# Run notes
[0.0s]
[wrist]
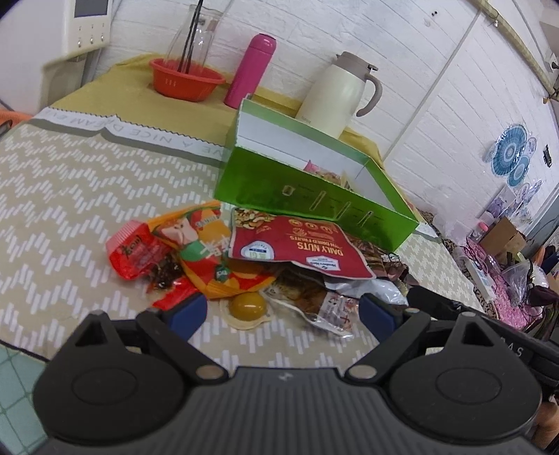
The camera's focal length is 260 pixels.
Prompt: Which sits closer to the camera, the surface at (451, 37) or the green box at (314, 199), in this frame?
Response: the green box at (314, 199)

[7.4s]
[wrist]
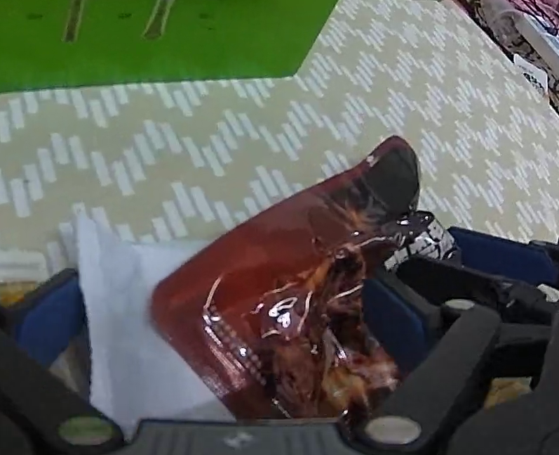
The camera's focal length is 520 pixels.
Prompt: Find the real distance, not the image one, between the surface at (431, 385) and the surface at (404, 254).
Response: 11.7 cm

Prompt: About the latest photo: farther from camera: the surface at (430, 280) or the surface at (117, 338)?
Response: the surface at (430, 280)

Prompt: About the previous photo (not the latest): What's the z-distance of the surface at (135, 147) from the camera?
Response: 27.5 cm

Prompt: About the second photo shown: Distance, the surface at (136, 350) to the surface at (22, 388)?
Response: 7.4 cm

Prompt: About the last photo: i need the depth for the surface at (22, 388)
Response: 6.8 cm

